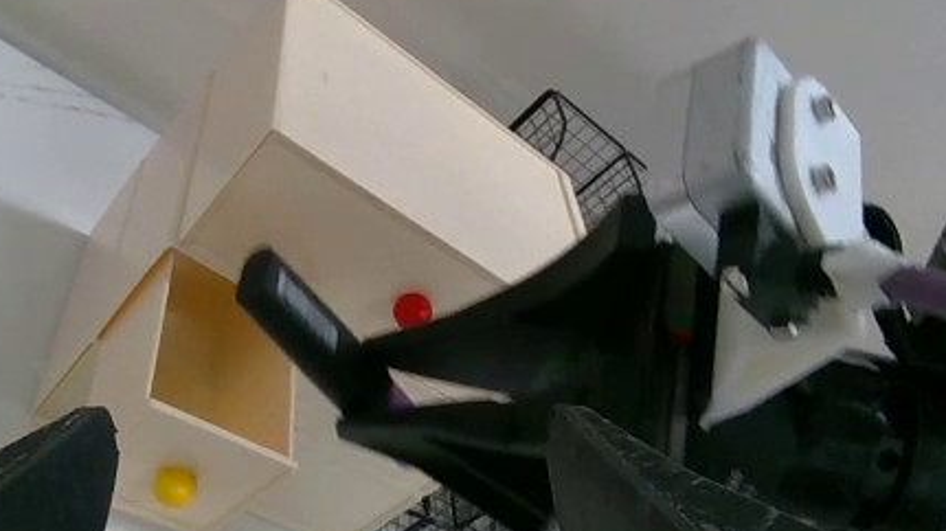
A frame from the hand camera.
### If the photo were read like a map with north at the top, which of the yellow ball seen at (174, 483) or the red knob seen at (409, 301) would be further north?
the red knob

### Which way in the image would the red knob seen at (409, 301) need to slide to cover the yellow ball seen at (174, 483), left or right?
left

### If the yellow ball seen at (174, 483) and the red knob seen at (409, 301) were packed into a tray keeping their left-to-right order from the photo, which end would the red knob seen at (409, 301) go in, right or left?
right

